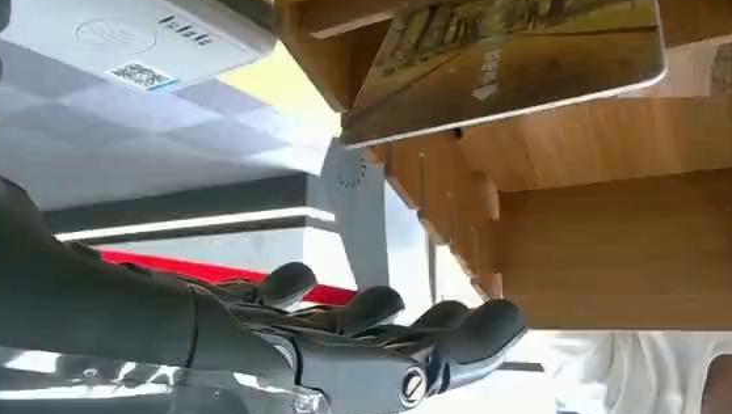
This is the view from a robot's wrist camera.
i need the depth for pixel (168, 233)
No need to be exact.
2661 mm
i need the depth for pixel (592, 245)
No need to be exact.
241 mm
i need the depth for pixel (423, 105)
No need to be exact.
101 mm
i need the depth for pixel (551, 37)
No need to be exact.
96 mm
